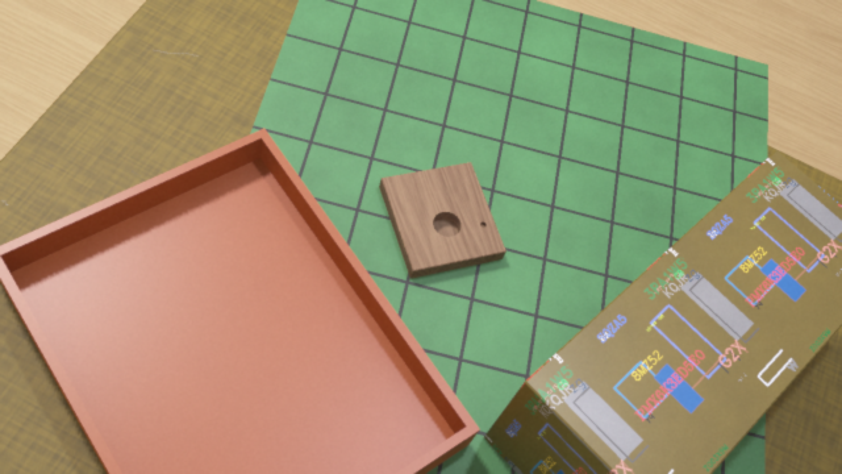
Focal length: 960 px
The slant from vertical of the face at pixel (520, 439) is 0°.
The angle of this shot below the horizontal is 59°.
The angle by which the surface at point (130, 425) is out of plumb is 90°.
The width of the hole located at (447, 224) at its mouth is 18 mm.
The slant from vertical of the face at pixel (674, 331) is 90°.
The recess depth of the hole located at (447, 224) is 9 mm.
